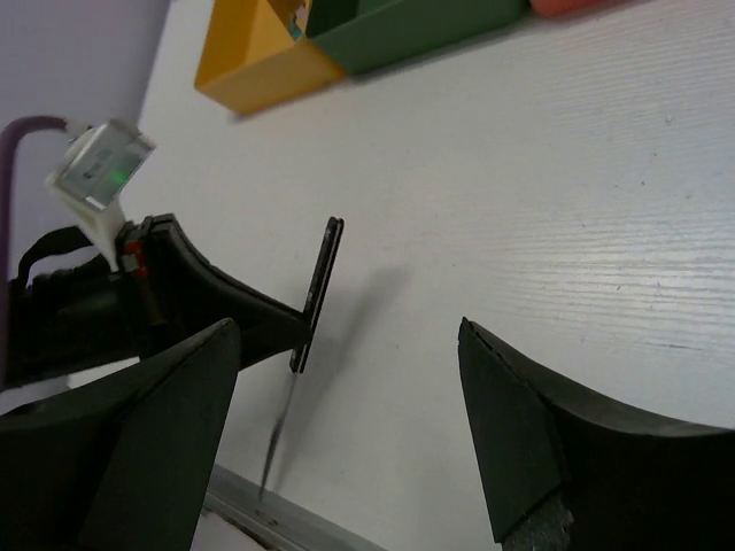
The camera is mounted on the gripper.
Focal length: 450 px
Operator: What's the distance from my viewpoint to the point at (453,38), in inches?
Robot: Roughly 14.0 in from the viewpoint.
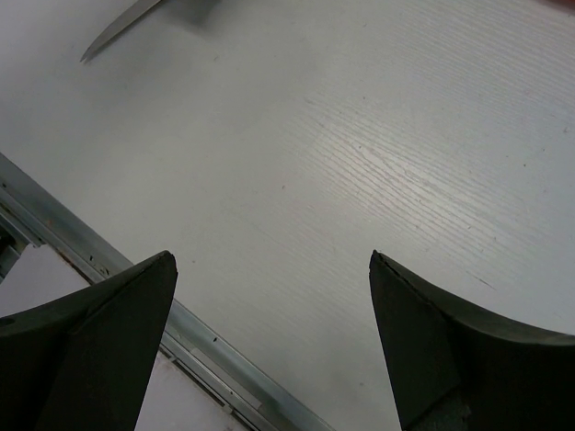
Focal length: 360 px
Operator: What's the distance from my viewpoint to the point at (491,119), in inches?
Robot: Roughly 11.0 in from the viewpoint.
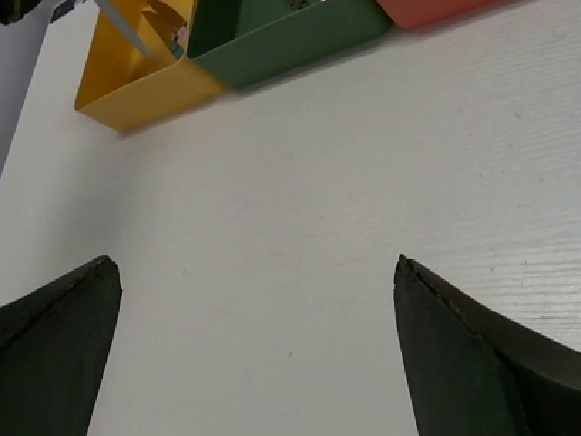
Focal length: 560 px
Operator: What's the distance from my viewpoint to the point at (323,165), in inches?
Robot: Roughly 17.1 in from the viewpoint.
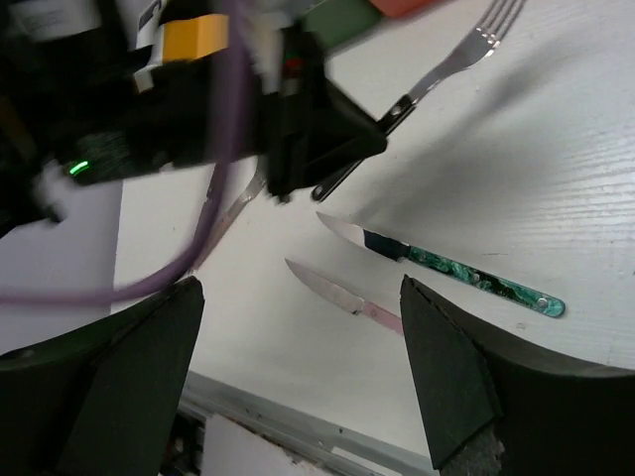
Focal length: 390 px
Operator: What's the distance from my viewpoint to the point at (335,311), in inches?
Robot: Roughly 14.7 in from the viewpoint.
